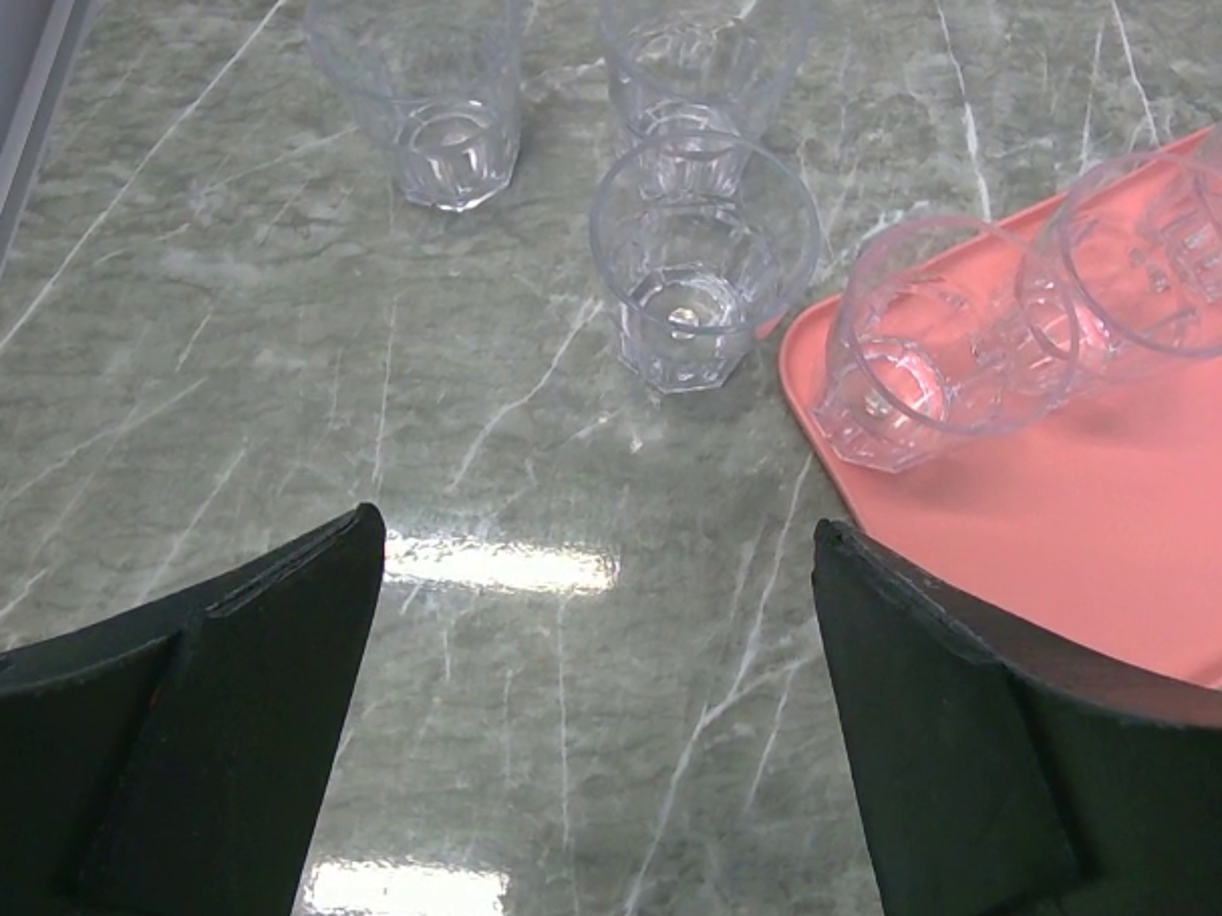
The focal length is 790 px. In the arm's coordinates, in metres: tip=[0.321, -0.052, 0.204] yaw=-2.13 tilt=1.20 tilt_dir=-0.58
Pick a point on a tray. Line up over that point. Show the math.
Tray: pixel (1110, 524)
Going straight down, the gripper lands at: (588, 625)
Offset right in the image ≈ 0.229 m
Offset up in the image ≈ 0.048 m
Image right, in the arm's axes = (cos(yaw), sin(yaw)) = (cos(-2.13), sin(-2.13)) = (-0.531, -0.848)
Image up, in the arm's axes = (-sin(yaw), cos(yaw)) = (0.848, -0.531)
Move = offset right · image right + offset up · image up = 0.229 · (-0.531, -0.848) + 0.048 · (0.848, -0.531) = (-0.081, -0.220) m
Goal = tip + move = (0.321, -0.052) + (-0.081, -0.220) = (0.240, -0.272) m
Distance to move = √((-0.081)² + (-0.220)²) = 0.234 m
Already lined up (within 0.02 m)? 0.234 ≥ 0.02, so no
